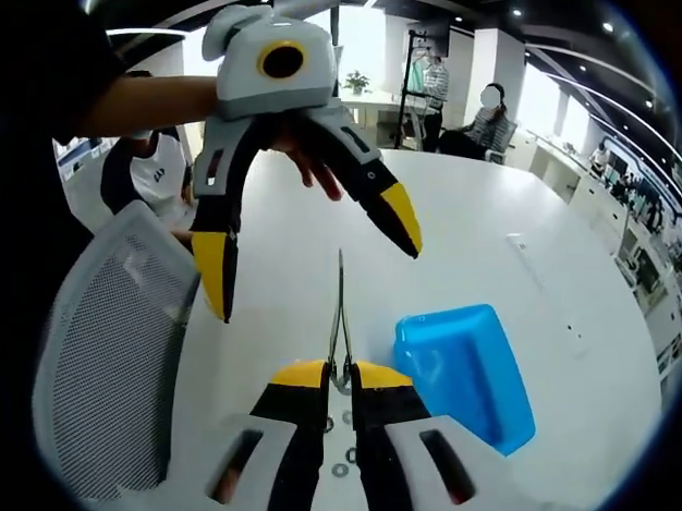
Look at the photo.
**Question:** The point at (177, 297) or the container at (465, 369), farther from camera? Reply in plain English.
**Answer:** From the camera's viewpoint, the farther of the point at (177, 297) and the container at (465, 369) is the point at (177, 297).

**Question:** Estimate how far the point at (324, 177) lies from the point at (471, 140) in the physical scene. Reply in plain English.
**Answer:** The segment joining the point at (471, 140) and the point at (324, 177) has a length of 211.9 cm.

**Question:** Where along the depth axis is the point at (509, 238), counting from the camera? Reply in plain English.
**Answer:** The range from the camera to the point at (509, 238) is 38.9 cm.

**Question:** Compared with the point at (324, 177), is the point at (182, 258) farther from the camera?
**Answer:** yes

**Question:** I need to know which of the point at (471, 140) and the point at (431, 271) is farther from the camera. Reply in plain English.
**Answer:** From the camera's viewpoint, the farther of the point at (471, 140) and the point at (431, 271) is the point at (471, 140).

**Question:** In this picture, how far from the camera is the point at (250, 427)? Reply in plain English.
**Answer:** Along the camera's viewing axis, the point at (250, 427) is 4.9 cm out.

